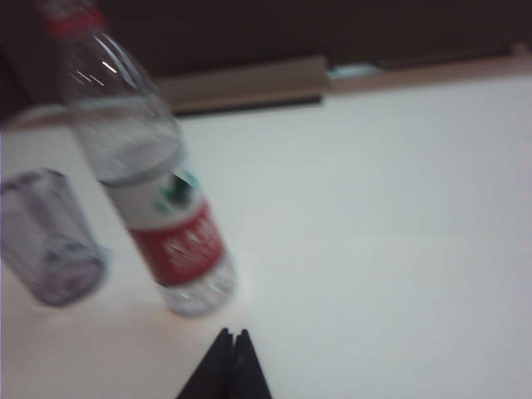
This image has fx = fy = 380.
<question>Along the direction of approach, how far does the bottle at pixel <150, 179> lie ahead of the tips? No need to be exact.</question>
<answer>6 inches</answer>
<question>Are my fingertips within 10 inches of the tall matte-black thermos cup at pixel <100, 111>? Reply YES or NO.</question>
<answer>no tall matte-black thermos cup visible</answer>
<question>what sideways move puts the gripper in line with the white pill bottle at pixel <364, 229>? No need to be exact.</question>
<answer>not in frame</answer>
